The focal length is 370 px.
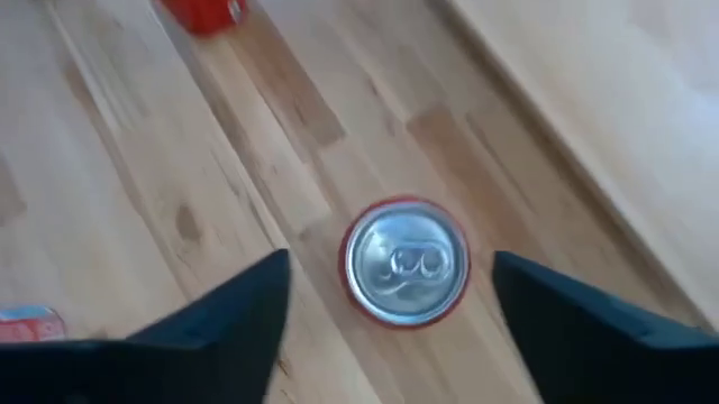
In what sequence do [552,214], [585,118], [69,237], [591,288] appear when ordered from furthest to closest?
[69,237] > [552,214] > [585,118] > [591,288]

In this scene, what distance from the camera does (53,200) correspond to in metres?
0.317

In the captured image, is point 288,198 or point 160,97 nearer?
point 288,198

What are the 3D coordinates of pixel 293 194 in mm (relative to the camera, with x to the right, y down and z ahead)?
(-59, -7, 301)

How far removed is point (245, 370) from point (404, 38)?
30.7cm

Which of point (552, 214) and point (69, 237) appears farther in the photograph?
point (69, 237)

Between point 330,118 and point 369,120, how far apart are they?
0.033m

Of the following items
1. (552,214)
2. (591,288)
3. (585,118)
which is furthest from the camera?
(552,214)

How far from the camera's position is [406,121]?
30.3cm

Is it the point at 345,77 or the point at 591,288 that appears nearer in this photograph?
the point at 591,288

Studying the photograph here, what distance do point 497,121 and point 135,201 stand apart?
1.027 ft

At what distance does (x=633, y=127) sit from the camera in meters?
0.243

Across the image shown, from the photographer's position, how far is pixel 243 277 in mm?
82

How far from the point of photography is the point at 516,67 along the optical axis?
25.8 centimetres

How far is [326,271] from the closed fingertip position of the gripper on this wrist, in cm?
18.7

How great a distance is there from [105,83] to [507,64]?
351mm

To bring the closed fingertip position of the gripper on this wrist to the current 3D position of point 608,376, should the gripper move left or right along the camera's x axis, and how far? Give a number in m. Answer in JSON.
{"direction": "right", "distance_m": 0.032}

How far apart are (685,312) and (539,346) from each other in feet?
0.875

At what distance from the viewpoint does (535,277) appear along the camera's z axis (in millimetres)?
84

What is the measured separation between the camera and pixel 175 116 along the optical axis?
1.056 ft

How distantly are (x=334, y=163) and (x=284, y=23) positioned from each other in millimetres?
141

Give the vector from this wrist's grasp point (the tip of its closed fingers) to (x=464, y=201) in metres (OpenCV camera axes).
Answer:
(0.068, -0.020, 0.179)

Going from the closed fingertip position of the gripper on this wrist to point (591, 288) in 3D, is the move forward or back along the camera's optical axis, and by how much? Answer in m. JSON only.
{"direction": "back", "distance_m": 0.032}

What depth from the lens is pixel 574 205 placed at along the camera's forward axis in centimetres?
28.1

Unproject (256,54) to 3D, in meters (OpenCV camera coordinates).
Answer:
(-0.098, -0.134, 0.325)

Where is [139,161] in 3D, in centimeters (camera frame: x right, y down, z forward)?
(-19.8, -3.8, 31.7)

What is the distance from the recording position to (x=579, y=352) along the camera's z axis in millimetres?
70
